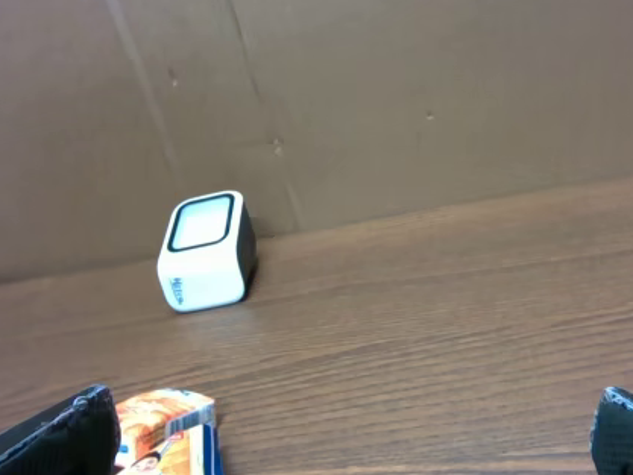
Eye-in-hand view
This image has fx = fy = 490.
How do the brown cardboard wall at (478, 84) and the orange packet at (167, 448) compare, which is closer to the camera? The orange packet.
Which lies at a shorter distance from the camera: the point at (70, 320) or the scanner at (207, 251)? The scanner at (207, 251).
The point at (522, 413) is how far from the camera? ~30.5 centimeters.
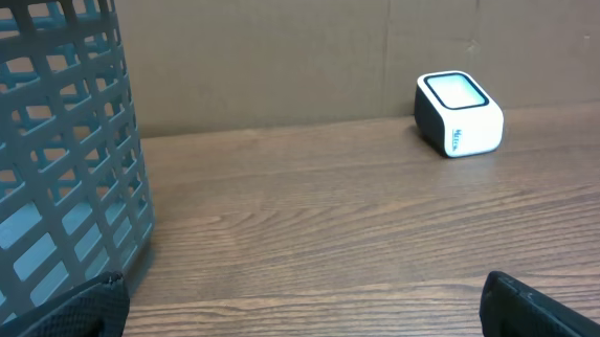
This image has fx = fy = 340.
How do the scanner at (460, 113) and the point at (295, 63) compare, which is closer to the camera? The scanner at (460, 113).
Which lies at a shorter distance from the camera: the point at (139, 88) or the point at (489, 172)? The point at (489, 172).
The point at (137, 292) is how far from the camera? ~31.5 centimeters.
